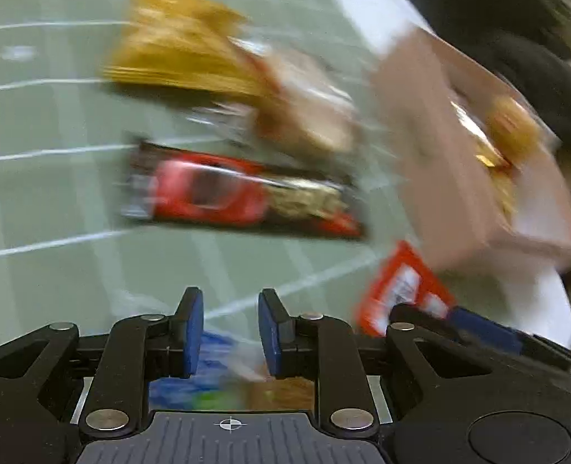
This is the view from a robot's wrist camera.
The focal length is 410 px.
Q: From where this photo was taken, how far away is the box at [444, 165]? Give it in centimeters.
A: About 27.7 cm
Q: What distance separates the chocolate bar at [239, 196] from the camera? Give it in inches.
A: About 8.4 in
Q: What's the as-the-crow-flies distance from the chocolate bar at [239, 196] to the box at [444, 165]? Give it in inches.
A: About 6.1 in
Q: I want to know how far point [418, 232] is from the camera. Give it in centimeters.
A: About 29.2 cm
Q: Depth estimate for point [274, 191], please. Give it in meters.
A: About 0.226 m
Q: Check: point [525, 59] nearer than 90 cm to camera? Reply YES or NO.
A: YES
